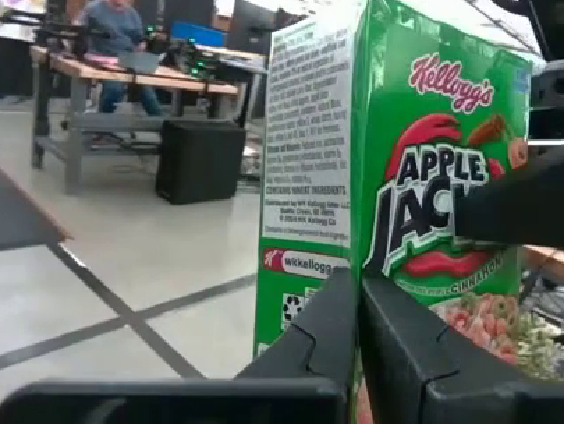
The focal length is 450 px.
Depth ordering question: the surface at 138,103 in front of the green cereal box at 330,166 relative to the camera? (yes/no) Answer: no
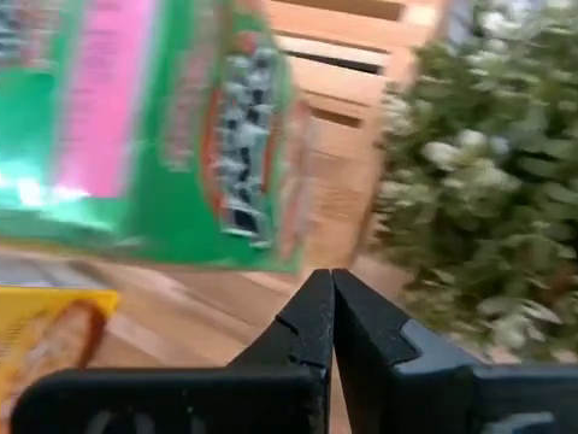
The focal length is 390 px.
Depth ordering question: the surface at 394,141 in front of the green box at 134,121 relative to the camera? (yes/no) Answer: no
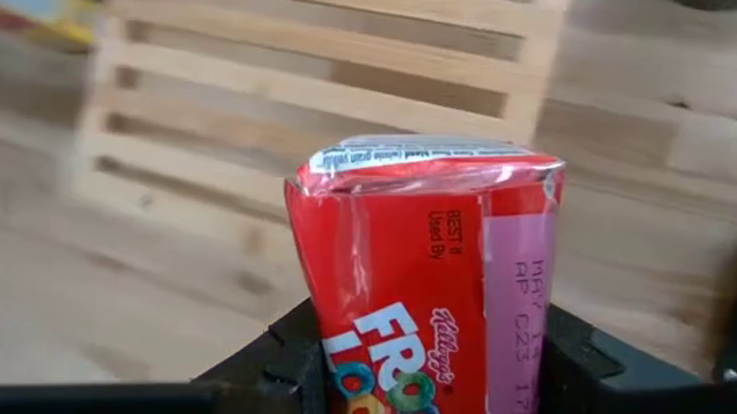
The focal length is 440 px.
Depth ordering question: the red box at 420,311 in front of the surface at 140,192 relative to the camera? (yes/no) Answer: yes
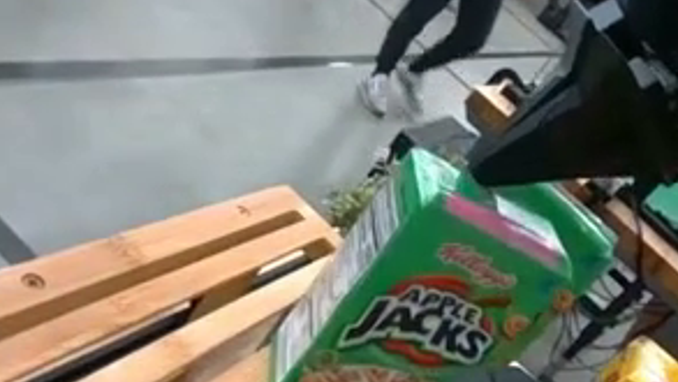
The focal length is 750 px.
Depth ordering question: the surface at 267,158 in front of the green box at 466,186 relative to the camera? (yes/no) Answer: no
